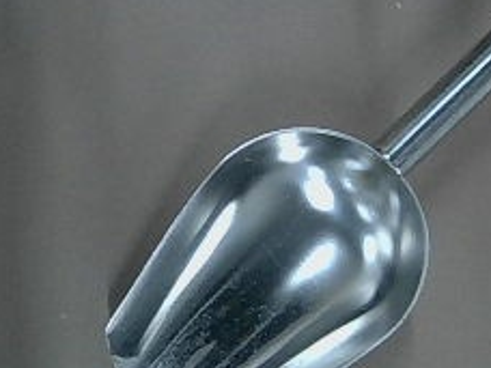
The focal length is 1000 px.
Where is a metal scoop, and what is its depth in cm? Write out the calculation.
Pixel: (272, 287)
Endpoints: (301, 127), (420, 291)
Size in the image = √((420 - 301)² + (291 - 127)²) = 203 px
Physical size ≈ 8.1 cm
Depth = focal length × physical size / size in the image = 1000 × 8.1 / 203 = 39.9 cm
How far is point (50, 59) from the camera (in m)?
0.45
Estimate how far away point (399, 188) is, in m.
0.39
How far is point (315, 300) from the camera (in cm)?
41.7
